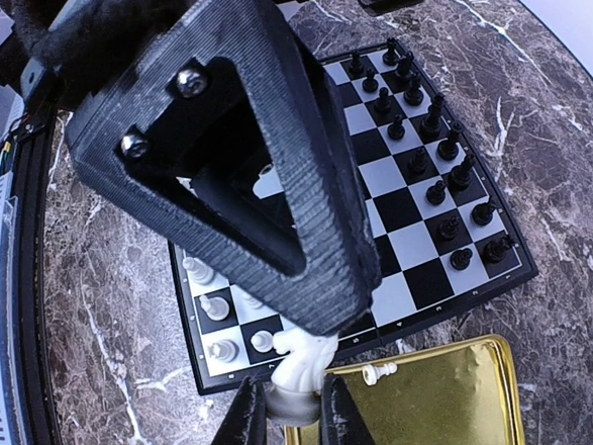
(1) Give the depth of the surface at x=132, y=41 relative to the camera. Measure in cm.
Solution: Estimated at 7.0 cm.
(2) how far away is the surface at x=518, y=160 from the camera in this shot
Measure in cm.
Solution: Roughly 28.3 cm from the viewpoint.
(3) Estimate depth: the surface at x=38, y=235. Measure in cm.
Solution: Depth: 33.0 cm.
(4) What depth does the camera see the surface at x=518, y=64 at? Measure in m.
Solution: The depth is 0.326 m.
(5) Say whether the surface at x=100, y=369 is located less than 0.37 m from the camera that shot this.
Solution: yep
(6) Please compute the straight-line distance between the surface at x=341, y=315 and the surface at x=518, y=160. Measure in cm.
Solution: Somewhere around 30.3 cm.
